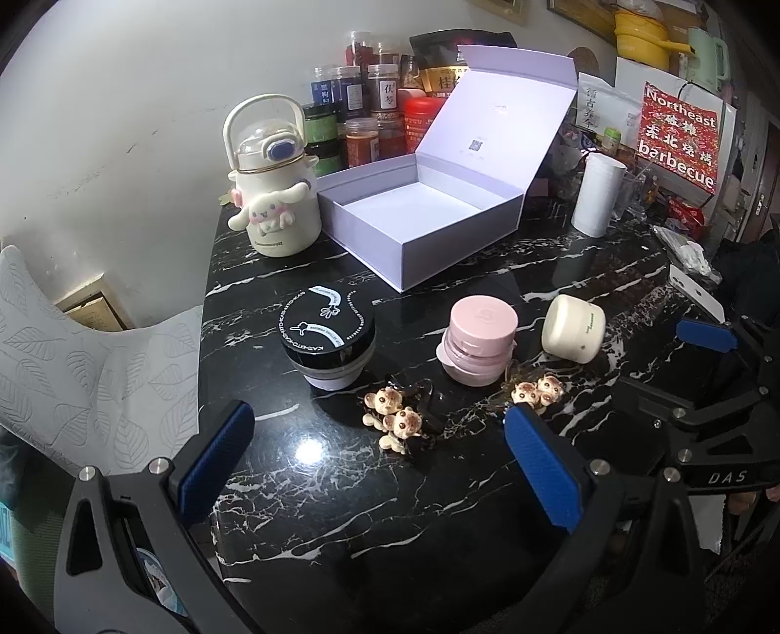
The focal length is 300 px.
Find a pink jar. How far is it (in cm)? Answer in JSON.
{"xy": [475, 348], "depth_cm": 19.8}
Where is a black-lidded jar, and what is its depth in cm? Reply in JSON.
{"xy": [326, 324], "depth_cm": 19.1}
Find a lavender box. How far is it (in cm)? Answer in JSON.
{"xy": [410, 216], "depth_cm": 41.6}
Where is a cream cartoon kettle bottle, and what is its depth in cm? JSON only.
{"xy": [274, 192], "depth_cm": 28.1}
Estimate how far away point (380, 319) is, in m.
0.284
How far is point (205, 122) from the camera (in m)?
0.472
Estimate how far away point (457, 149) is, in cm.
42.4
